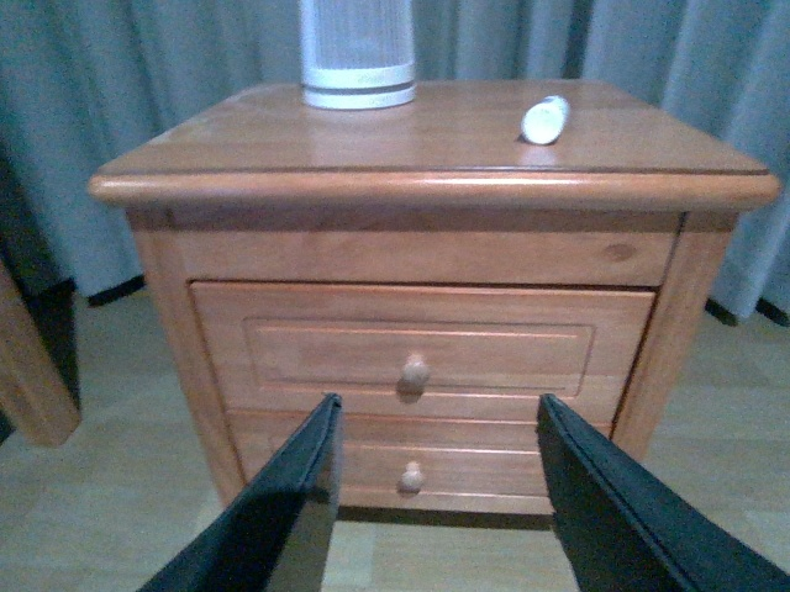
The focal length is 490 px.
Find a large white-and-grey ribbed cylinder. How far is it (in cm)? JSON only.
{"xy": [358, 42], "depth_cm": 50.3}
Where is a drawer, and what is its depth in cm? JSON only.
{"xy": [286, 344], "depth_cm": 44.7}
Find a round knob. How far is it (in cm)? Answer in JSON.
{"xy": [415, 375], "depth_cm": 43.8}
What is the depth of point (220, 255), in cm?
39.9
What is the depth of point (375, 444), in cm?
51.4
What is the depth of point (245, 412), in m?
0.505
